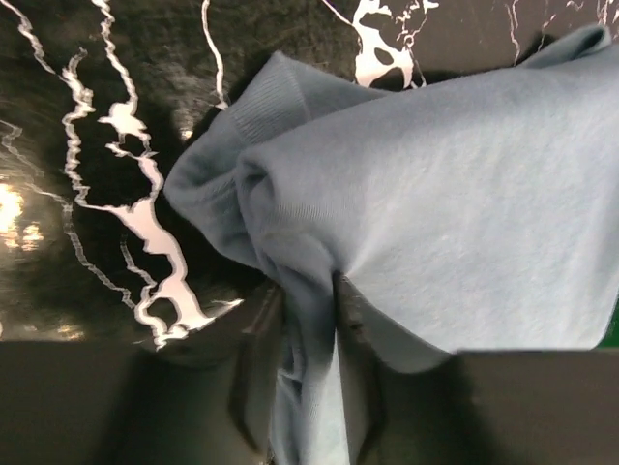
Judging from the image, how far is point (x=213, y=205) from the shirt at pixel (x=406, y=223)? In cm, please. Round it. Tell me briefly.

It's about 7 centimetres.

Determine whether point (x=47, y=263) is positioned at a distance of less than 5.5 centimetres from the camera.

Nope.

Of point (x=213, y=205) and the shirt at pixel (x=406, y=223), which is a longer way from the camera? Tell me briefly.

Looks like the shirt at pixel (x=406, y=223).

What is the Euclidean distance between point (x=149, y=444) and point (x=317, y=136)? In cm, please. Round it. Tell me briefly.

It's about 10 centimetres.

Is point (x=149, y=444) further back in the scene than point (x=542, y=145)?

Nope.

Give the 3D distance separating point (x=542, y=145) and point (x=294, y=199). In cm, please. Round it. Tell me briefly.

Roughly 12 centimetres.

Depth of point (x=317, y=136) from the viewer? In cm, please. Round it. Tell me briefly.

12 centimetres, roughly.

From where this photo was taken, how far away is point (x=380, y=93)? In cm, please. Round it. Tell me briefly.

14 centimetres or so.

